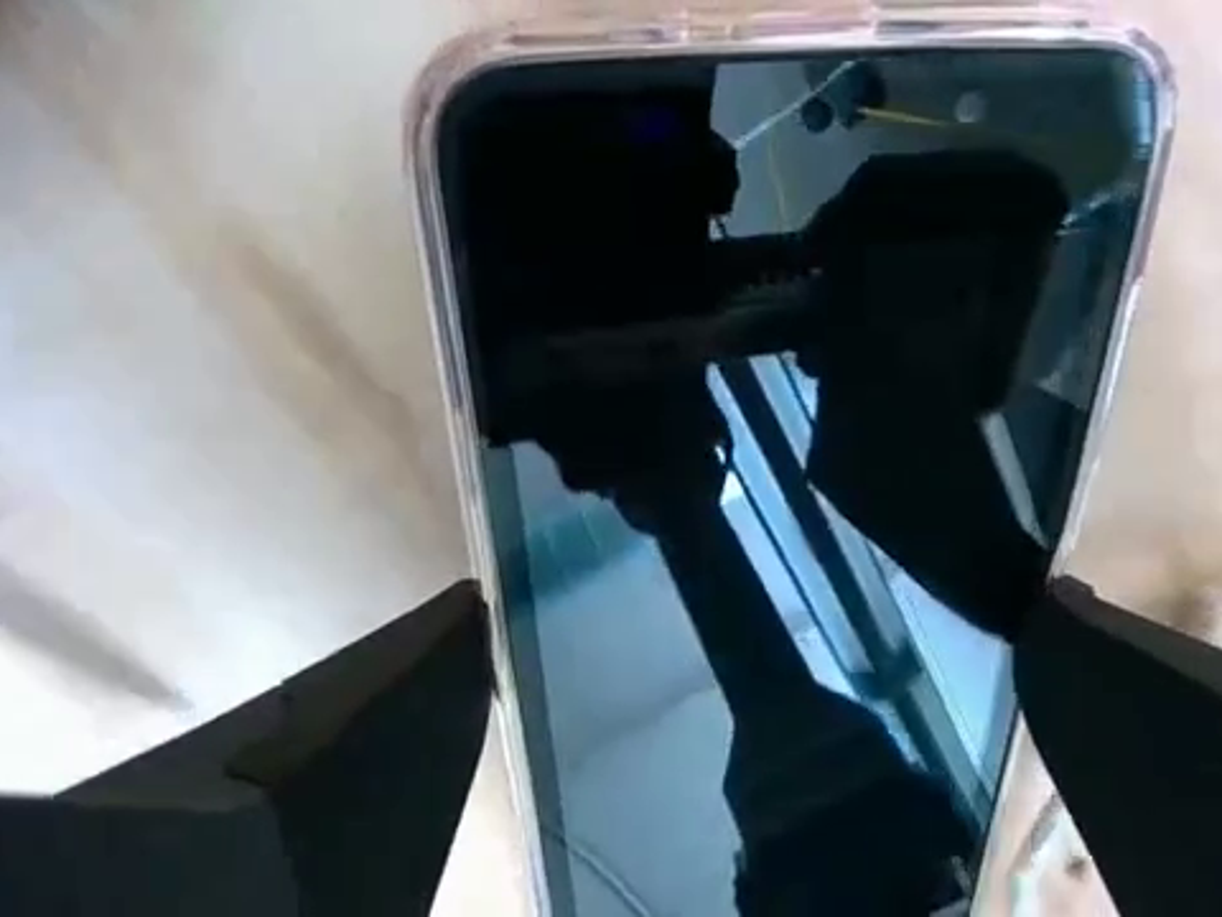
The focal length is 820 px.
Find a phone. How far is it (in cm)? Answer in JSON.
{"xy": [785, 220], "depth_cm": 8.1}
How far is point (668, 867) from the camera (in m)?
0.125
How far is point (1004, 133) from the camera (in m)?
0.079
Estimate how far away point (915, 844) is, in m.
0.127
